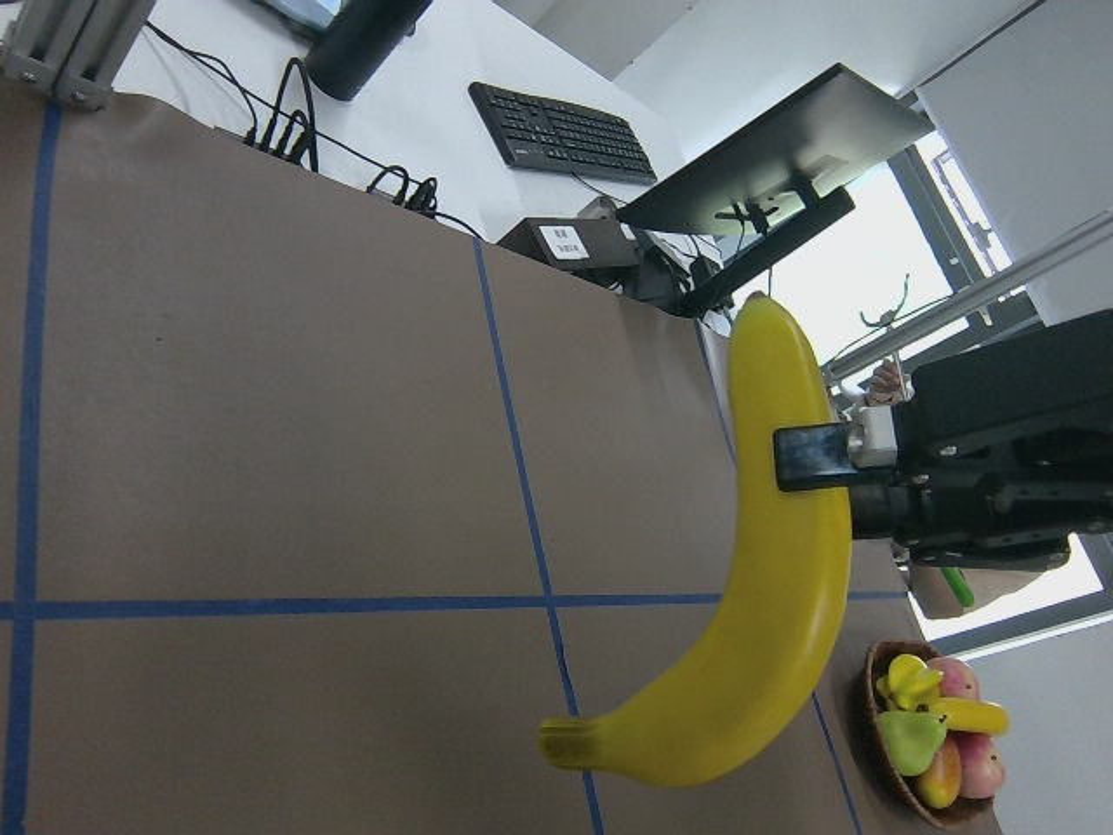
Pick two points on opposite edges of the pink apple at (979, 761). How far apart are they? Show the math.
Real size ≈ 7.6 cm
Opposite edges: (975, 733), (985, 797)
Size in pixels = √((985 - 975)² + (797 - 733)²) = 65 px
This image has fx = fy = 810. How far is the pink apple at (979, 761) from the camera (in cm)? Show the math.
Depth = focal length · real size / size in pixels = 810 · 7.6 / 65 = 94.7 cm
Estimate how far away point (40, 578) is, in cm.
43.5
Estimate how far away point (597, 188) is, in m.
1.357
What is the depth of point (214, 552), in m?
0.510
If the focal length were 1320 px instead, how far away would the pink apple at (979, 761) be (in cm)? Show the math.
Depth = focal length · real size / size in pixels = 1320 · 7.6 / 65 = 154.3 cm
